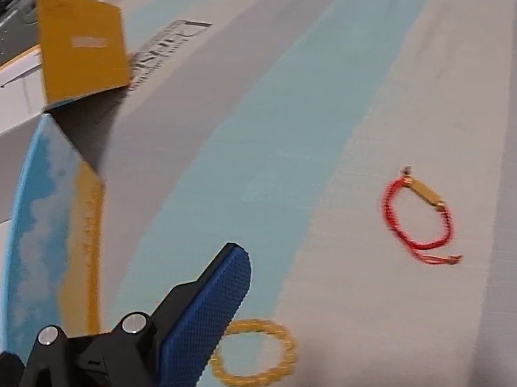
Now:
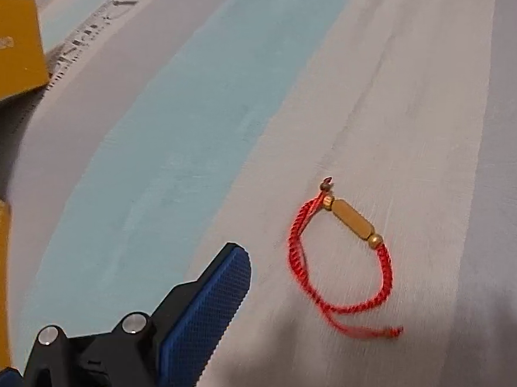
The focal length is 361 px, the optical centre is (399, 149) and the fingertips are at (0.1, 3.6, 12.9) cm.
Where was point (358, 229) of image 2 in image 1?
[429, 198]
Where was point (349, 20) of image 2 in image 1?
[407, 58]
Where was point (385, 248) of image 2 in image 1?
[447, 211]
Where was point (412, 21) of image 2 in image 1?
[454, 61]
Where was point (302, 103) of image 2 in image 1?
[381, 118]
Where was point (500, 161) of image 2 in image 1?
out of view
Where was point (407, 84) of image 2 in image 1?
[454, 108]
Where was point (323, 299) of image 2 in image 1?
[409, 240]
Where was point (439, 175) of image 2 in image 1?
[479, 169]
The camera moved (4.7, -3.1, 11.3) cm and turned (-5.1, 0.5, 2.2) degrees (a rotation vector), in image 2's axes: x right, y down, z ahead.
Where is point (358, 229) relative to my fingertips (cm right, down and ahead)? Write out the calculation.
Match in image 1: (429, 198)
Lens distortion: small
With the camera's turn undone = (429, 198) rotated by (5.1, -0.5, -2.2) degrees = (427, 164)
Parallax in x = 427 − 358 = 69 px
Pixels from centre = 427 − 399 = 28 px
Depth = (focal length × move right − pixels from centre × move ahead) / parallax = (361 × 4.7 − 28 × 11.3) / 69 = (1696.7 − 316.4) / 69 = 1380.3 / 69 = 20.0 cm
Right of the camera = (x − centre x) × depth / focal length = (358 − 399) × 20.0 / 361 = -2.3 cm
Down from the camera = (y − centre y) × depth / focal length = (229 − 149) × 20.0 / 361 = 4.4 cm
From the fingertips = (right, down, depth) − fingertips = (-2.3, 4.4, 20.0) − (0.1, 3.6, 12.9) = (-2.4, 0.8, 7.1) cm
Between the fingers? no
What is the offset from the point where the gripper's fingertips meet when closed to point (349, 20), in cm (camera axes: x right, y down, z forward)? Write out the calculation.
Match in image 1: (407, 58)
Lens distortion: small
With the camera's turn undone = (407, 58) rotated by (5.1, -0.5, -2.2) degrees = (400, 23)
Parallax in x = 400 − 349 = 51 px
Pixels from centre = 400 − 399 = 1 px
Depth = (focal length × move right − pixels from centre × move ahead) / parallax = (361 × 4.7 − 1 × 11.3) / 51 = (1696.7 − 11.3) / 51 = 1685.4 / 51 = 33.0 cm
Right of the camera ≈ -4.8 cm
Down from the camera ≈ -12.5 cm
From the fingertips = (right, down, depth) − fingertips = (-4.8, -12.5, 33.0) − (0.1, 3.6, 12.9) = (-4.9, -16.1, 20.1) cm
Between the fingers? no
